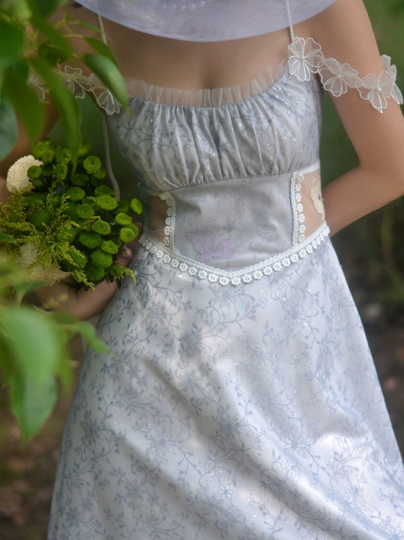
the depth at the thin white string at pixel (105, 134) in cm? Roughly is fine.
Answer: ~123 cm
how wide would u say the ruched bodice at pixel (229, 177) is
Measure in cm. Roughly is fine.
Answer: ~28 cm
